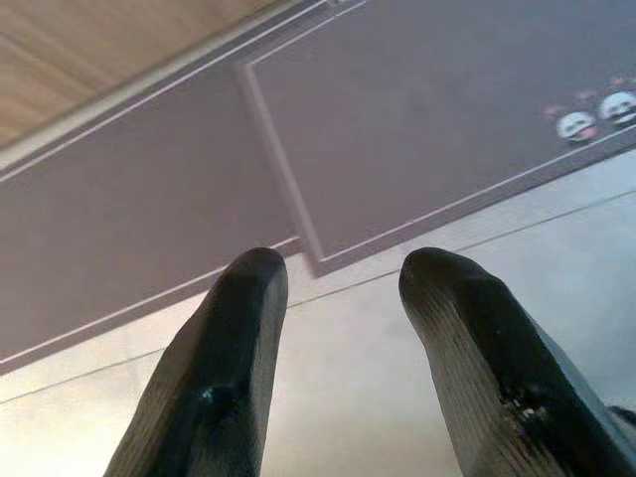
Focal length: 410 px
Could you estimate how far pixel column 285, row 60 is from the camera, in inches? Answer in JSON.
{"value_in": 32.9}
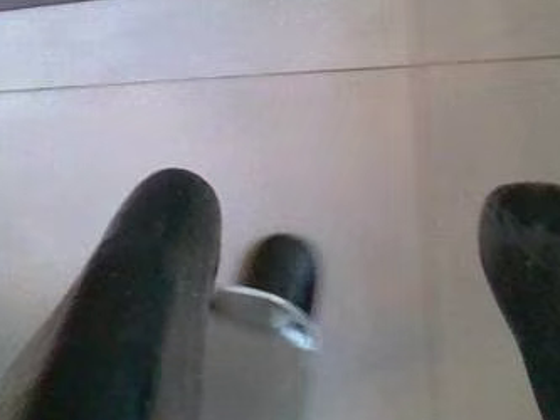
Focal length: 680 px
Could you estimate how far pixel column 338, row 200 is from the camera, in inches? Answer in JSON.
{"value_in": 24.2}
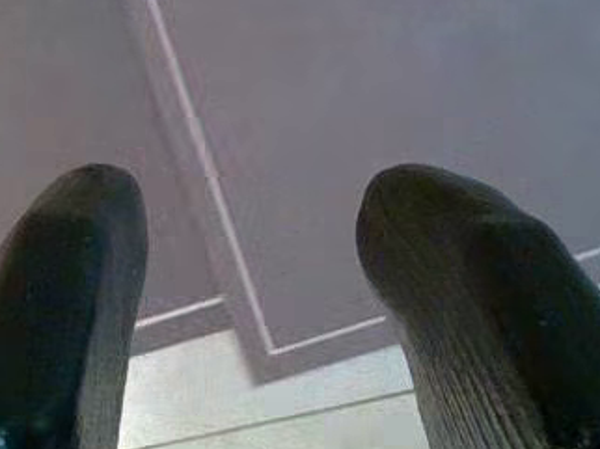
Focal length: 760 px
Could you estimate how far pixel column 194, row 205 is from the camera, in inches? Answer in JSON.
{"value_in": 28.1}
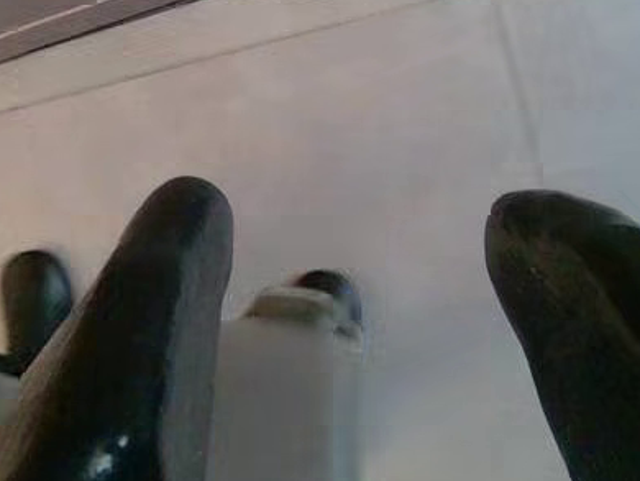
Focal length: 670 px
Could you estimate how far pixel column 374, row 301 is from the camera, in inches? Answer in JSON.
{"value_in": 24.2}
